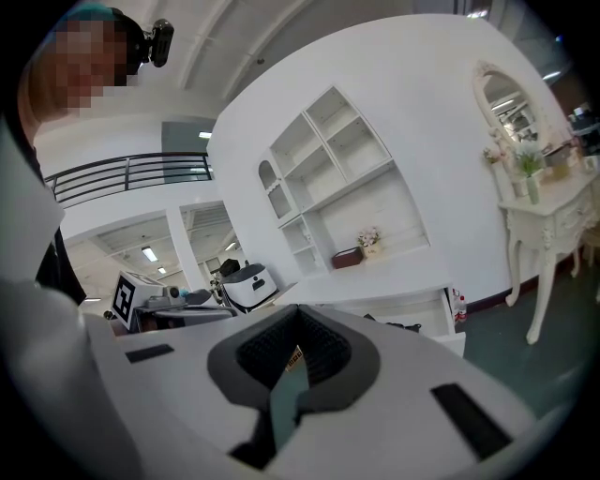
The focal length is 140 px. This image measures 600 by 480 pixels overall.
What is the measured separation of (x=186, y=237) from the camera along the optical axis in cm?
183.7

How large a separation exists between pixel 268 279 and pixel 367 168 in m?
1.528

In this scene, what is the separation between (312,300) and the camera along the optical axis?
752 millimetres

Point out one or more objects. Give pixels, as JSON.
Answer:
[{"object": "small dark umbrella", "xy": [405, 327]}]

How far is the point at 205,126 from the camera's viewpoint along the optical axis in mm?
3150

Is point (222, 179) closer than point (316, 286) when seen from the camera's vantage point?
No

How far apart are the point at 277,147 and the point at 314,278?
1162mm

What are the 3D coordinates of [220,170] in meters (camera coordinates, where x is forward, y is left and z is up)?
(2.190, 1.420, 1.189)

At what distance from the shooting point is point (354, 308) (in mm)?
676

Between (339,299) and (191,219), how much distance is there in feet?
10.673

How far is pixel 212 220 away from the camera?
319.1 centimetres

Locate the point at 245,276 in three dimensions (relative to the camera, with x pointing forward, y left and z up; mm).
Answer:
(1491, 620, -437)

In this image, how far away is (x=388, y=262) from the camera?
2.426ft

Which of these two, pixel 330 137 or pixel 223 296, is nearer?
pixel 330 137

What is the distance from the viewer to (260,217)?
1.769 meters

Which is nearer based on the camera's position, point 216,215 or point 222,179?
point 222,179

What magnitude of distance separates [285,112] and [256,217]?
1.270 metres

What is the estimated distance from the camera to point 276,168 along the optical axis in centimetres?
108.8
